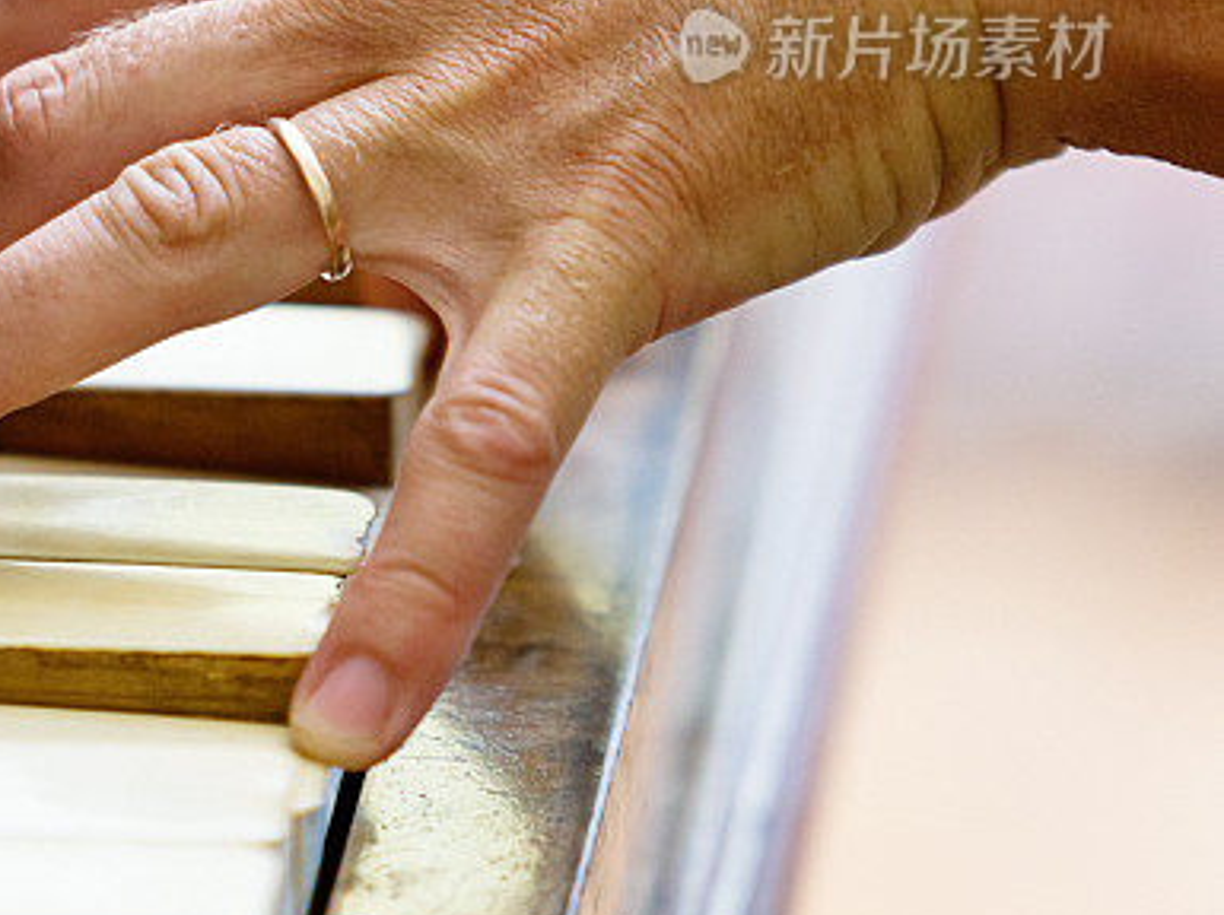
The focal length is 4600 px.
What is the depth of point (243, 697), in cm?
44.0
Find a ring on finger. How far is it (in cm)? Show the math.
Location: (319, 195)
Edge pixels: (284, 115), (348, 277)
Apparent size = √((348 − 284)² + (277 − 115)²) = 174 px
Physical size ≈ 1.7 cm
Distance from the camera = focal length × physical size / apparent size = 4600 × 1.7 / 174 = 44.9 cm
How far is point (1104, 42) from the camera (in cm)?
47.0
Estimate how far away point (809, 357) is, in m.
0.56
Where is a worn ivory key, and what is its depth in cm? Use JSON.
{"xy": [103, 633], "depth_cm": 44.1}
